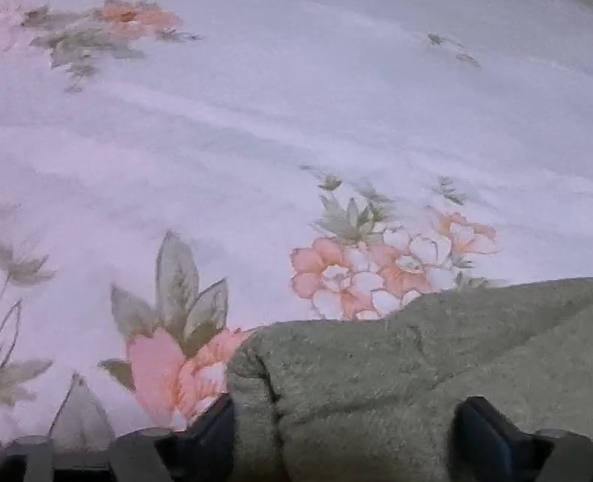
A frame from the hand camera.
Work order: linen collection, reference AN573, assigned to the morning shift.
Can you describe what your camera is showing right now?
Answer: I see a pale sheet printed with flowers and leaves, spread across most of the view. A plain, dull green-grey piece of cloth lies over it at the lower right, and dark gripper parts show along the bottom edge.
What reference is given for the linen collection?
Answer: The linen collection's reference is AN573.
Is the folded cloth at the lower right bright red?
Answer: No, it's a dull green-grey.
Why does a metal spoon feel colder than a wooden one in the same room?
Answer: Metal conducts heat away from your hand faster than wood does.
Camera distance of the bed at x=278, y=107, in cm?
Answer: ~27.1 centimetres
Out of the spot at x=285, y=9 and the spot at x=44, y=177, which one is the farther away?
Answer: the spot at x=285, y=9
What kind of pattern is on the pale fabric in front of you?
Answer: A floral print with leaves
